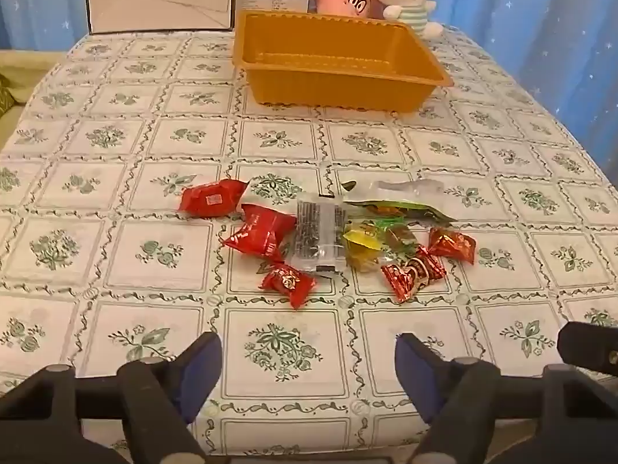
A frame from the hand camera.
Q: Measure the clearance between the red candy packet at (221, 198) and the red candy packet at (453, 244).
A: 173 millimetres
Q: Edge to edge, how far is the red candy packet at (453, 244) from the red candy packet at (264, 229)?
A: 122 millimetres
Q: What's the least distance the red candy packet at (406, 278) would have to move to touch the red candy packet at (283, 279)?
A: 56 millimetres
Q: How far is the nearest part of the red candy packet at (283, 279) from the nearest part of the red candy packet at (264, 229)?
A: 12 millimetres
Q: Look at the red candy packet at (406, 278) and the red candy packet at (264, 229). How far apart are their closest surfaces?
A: 80 millimetres
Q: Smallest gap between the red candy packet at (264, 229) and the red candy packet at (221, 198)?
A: 9 millimetres
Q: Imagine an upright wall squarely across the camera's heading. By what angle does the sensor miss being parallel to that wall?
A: 46°
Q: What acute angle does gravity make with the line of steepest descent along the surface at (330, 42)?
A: 8°
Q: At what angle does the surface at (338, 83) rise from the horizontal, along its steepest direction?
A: 69°
